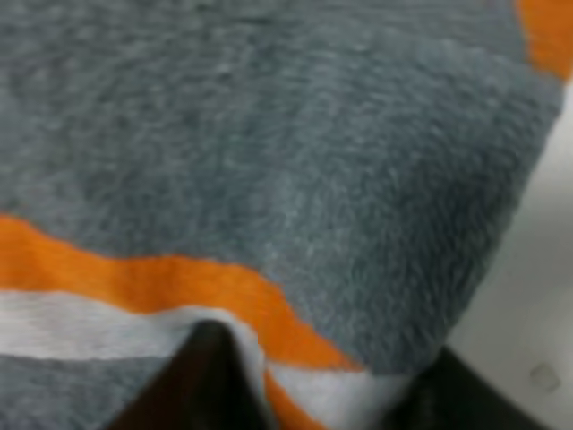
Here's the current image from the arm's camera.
How much distance separates the camera from the surface at (534, 240)? A rough figure will do.
~118 mm
How much distance separates the camera from the surface at (548, 195)? A rough figure will do.
~114 mm
How much distance separates the camera from the surface at (549, 270)? A rough figure will do.
~121 mm
How much distance separates the camera from the surface at (365, 399)? A rough figure will do.
~86 mm
How much distance separates the camera from the surface at (209, 409)? A rough figure will do.
~80 mm
How much distance separates the camera from the surface at (505, 270)? A rough figure will do.
~121 mm
Depth estimate for the surface at (227, 319), please. A rough figure will do.
~103 mm
Could you tell me how far apart the surface at (209, 409) and the surface at (365, 399) really are? A rough figure will do.
~24 mm
